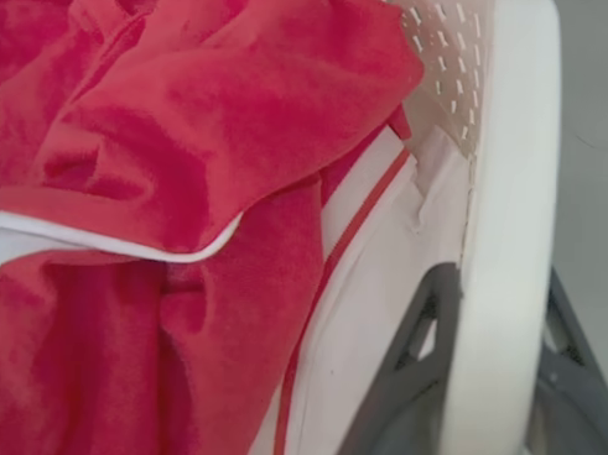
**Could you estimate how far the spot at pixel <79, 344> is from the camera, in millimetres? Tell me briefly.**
Roughly 179 mm.

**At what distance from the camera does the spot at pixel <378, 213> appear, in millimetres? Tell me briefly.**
Looks like 176 mm.

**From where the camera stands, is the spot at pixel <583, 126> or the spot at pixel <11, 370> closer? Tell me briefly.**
Looks like the spot at pixel <11, 370>.

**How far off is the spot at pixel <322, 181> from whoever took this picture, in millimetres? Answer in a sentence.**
Its depth is about 175 mm.

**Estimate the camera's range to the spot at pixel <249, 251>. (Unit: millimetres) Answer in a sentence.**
The camera is 168 mm from the spot at pixel <249, 251>.

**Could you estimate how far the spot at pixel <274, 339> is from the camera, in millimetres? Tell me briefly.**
Approximately 175 mm.

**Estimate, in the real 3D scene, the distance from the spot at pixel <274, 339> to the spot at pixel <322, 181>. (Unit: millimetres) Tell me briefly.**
Close to 45 mm.

